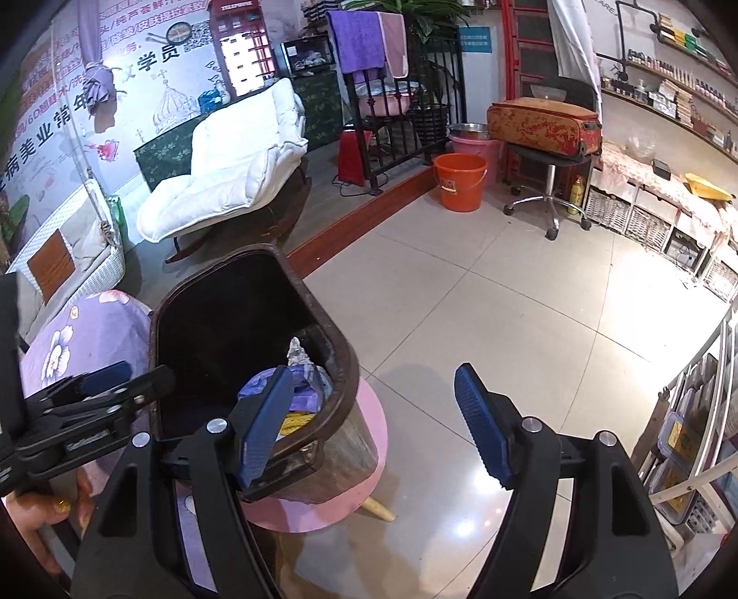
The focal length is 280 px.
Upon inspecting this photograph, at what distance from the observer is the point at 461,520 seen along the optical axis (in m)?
0.518

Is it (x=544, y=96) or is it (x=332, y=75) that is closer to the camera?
(x=544, y=96)

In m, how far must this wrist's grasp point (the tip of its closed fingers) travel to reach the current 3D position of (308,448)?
0.093

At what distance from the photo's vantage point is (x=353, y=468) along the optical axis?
12.46 inches

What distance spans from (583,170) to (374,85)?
1.154m

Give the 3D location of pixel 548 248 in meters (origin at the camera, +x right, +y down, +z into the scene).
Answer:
(0.793, -0.230, 1.109)

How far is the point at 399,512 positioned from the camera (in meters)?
0.563

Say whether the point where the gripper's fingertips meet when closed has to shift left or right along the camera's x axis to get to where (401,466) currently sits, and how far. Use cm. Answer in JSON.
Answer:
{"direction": "right", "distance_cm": 6.8}

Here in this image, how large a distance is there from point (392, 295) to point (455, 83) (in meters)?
1.599

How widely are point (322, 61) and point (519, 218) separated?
2304 millimetres

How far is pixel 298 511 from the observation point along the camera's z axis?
14.15 inches

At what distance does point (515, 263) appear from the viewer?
3.547 feet

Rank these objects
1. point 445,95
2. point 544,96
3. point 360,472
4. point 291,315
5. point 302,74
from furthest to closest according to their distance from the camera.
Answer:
point 302,74
point 445,95
point 544,96
point 291,315
point 360,472

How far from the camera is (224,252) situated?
1.225 metres

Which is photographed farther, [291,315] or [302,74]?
[302,74]

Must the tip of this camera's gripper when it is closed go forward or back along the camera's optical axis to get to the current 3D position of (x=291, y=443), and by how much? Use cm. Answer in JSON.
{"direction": "forward", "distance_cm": 4.2}

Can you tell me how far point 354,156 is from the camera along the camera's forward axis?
4.640 ft

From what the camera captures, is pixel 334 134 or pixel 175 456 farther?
pixel 334 134

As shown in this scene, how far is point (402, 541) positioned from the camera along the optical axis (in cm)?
50.6

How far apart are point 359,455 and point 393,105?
1493 millimetres

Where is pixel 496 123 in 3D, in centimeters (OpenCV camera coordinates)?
(56.4, -81.4, 104.4)

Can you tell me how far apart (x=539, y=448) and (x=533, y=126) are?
4.256 ft

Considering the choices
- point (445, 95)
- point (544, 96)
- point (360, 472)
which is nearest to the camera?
point (360, 472)

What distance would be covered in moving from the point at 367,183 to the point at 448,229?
1.696 ft

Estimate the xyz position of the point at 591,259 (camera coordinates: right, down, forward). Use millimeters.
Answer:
(996, -184, 1022)

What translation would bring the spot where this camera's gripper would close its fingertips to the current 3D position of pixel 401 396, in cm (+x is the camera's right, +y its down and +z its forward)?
(7.6, 24.7, 66.0)

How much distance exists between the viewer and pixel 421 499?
1.897 feet
